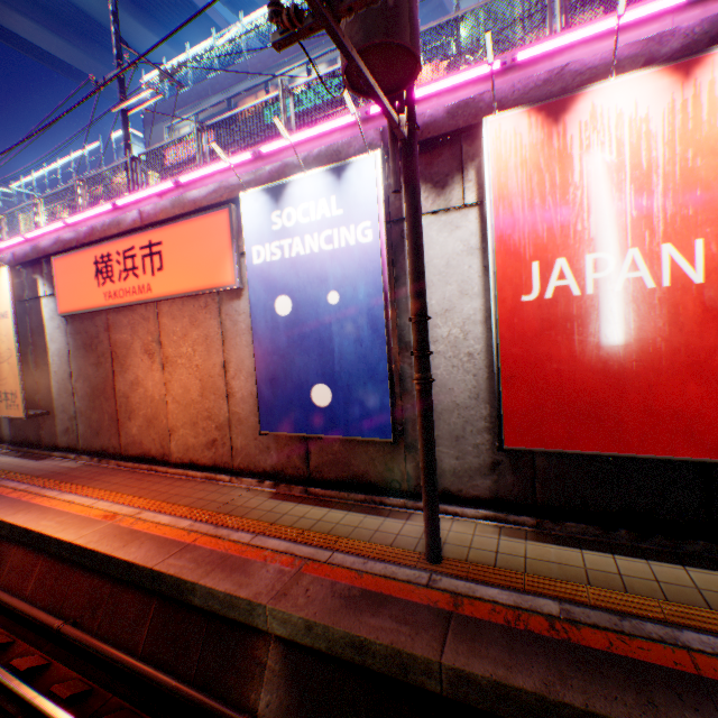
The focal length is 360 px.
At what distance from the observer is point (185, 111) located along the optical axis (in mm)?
22297

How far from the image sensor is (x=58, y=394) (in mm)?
10828

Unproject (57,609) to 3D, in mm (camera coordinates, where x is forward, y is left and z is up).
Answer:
(5723, 4802, -3997)

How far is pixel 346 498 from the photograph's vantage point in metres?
6.63

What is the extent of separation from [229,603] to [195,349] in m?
5.42

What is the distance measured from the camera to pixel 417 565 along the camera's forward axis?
458 cm

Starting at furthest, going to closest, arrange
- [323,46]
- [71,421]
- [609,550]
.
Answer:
[323,46], [71,421], [609,550]

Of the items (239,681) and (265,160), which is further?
(265,160)

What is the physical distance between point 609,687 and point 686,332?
3.51 metres

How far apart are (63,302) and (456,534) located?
38.2 ft

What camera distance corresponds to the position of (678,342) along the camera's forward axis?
13.1ft

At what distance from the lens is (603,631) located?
345 centimetres

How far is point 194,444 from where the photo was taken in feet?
27.7

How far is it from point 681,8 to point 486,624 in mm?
7652

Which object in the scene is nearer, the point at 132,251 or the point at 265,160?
the point at 265,160

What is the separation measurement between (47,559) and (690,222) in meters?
10.6

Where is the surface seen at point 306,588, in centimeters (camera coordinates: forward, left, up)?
(433, 63, -277)

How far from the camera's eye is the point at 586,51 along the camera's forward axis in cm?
496

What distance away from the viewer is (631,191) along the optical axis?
13.4ft

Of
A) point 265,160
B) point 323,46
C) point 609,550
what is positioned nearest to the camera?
point 609,550

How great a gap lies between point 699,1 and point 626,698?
7559mm

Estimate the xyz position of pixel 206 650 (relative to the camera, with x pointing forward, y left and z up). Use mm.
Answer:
(4453, 1886, -3611)

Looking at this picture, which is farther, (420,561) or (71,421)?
(71,421)
